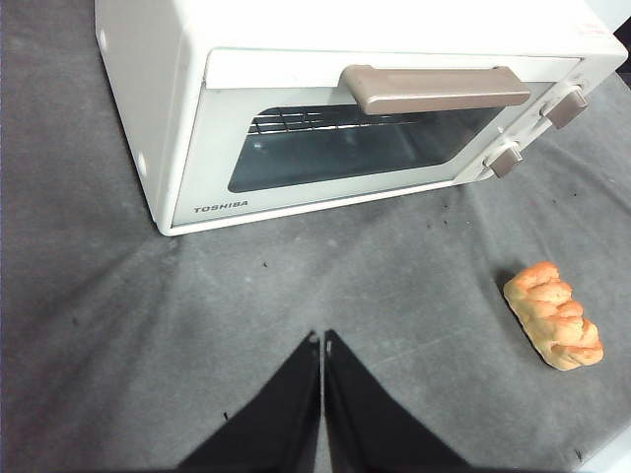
Query: Lateral offset, tool tip to the handle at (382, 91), in m?
Result: Right 0.030 meters.
Query: Is it an upward or downward move in the gripper's image to point at the handle?
Result: Up.
Query: How far is the bread displaced sideways from the gripper fingers, in m?
Result: Right 0.214 meters.
